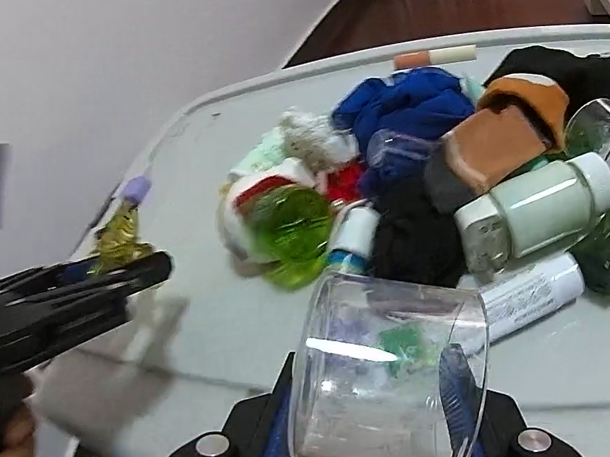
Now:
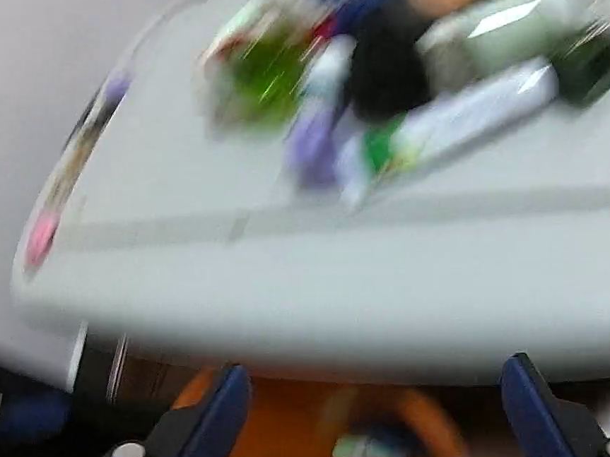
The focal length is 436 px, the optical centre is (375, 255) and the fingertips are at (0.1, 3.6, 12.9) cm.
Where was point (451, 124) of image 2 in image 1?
[483, 318]
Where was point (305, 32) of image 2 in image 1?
[332, 185]
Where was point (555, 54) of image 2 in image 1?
[593, 234]
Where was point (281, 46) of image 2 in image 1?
[305, 209]
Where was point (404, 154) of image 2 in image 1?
[432, 347]
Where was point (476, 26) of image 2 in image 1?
[516, 203]
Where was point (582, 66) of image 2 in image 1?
out of view
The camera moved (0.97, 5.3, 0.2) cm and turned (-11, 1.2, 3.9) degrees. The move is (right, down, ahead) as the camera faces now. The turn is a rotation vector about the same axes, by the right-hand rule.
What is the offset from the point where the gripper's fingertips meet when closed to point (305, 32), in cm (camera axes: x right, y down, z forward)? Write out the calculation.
Same point in image 1: (332, 185)
Lens distortion: too large to triangulate
Depth ≈ 26.4 cm
Right of the camera ≈ -4.7 cm
Down from the camera ≈ -15.1 cm
Offset = (right, down, depth) − fingertips = (-4.7, -15.1, 26.4) − (0.1, 3.6, 12.9) = (-4.8, -18.7, 13.5) cm
Between the fingers? no
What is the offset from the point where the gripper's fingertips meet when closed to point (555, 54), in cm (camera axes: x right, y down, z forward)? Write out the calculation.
Same point in image 1: (593, 234)
Lens distortion: too large to triangulate
Depth ≈ 19.4 cm
Right of the camera ≈ 9.3 cm
Down from the camera ≈ -10.4 cm
Offset = (right, down, depth) − fingertips = (9.3, -10.4, 19.4) − (0.1, 3.6, 12.9) = (9.2, -14.0, 6.5) cm
Between the fingers? no
